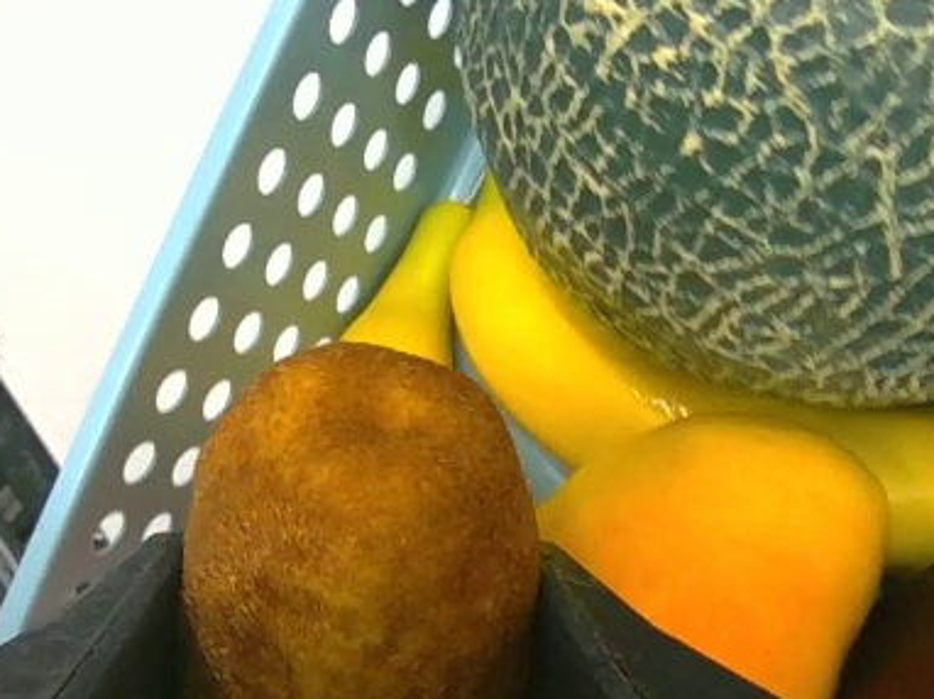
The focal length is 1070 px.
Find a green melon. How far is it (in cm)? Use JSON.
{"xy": [886, 76], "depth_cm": 11.5}
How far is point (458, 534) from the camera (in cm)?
11.6
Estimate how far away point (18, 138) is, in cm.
30.3
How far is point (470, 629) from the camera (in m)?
0.116
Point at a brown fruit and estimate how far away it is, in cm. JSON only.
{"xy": [360, 534], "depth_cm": 11.2}
